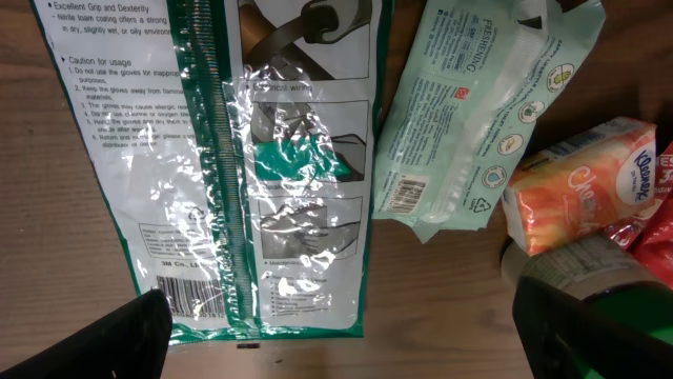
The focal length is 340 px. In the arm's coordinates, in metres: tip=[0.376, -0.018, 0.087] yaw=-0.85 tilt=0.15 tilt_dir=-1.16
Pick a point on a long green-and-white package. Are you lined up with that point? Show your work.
Long green-and-white package: at (223, 90)
Where the gripper would land: (310, 187)
Error right in the picture ≈ -0.034 m
Error up in the picture ≈ 0.046 m
Picture right, in the arm's axes = (cos(yaw), sin(yaw)) = (cos(-0.85), sin(-0.85)) = (0.660, -0.751)
Picture up, in the arm's axes = (-sin(yaw), cos(yaw)) = (0.751, 0.660)
Move = error right · picture right + error up · picture up = -0.034 · (0.660, -0.751) + 0.046 · (0.751, 0.660) = (0.012, 0.056) m
Goal = tip + move = (0.376, -0.018) + (0.012, 0.056) = (0.388, 0.038) m
Length of the move = √(0.012² + 0.056²) = 0.057 m
Lined up (within 0.02 m)? 0.057 ≥ 0.02, so no
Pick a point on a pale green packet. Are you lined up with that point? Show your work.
Pale green packet: at (466, 111)
Where the gripper would land: (310, 187)
Error right in the picture ≈ 0.070 m
Error up in the picture ≈ 0.036 m
Picture right, in the arm's axes = (cos(yaw), sin(yaw)) = (cos(-0.85), sin(-0.85)) = (0.660, -0.751)
Picture up, in the arm's axes = (-sin(yaw), cos(yaw)) = (0.751, 0.660)
Move = error right · picture right + error up · picture up = 0.070 · (0.660, -0.751) + 0.036 · (0.751, 0.660) = (0.073, -0.029) m
Goal = tip + move = (0.376, -0.018) + (0.073, -0.029) = (0.449, -0.047) m
Length of the move = √(0.073² + (-0.029)²) = 0.079 m
Lined up (within 0.02 m)? 0.079 ≥ 0.02, so no
